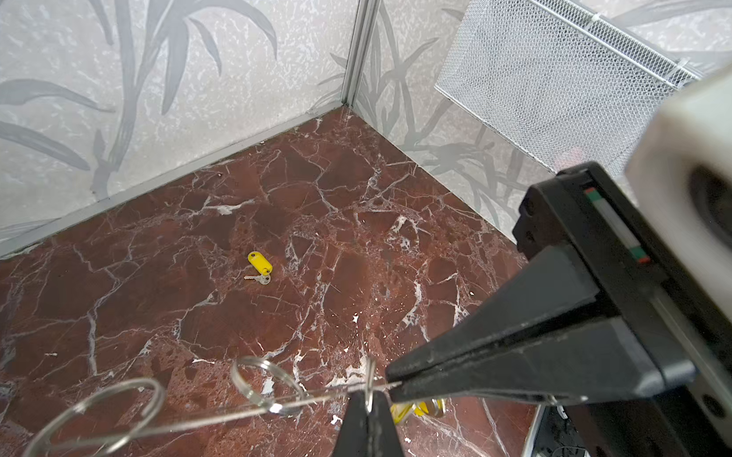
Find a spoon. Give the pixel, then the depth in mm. This photo doesn't show any spoon.
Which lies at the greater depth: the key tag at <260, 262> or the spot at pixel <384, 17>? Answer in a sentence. Between the key tag at <260, 262> and the spot at pixel <384, 17>, the one lying at greater depth is the spot at pixel <384, 17>.
